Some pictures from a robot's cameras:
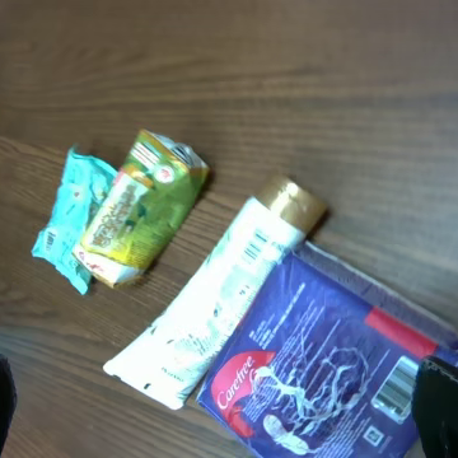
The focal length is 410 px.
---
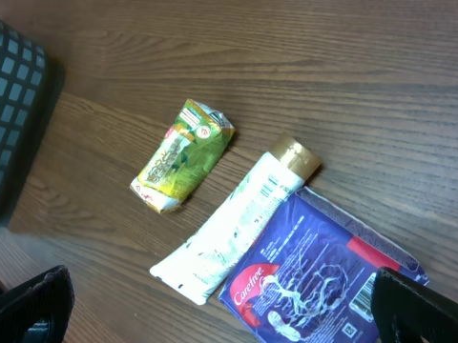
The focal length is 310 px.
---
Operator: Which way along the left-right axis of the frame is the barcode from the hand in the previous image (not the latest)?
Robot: right
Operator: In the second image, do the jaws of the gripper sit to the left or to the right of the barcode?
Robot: left
